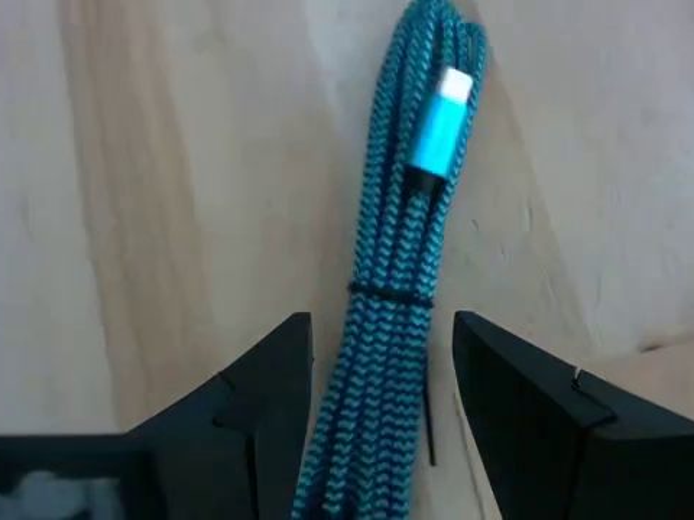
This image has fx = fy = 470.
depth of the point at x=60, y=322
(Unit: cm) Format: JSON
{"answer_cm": 12.7}
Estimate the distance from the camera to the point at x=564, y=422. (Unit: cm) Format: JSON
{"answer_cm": 6.4}
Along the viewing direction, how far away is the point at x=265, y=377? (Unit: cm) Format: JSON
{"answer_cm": 7.2}
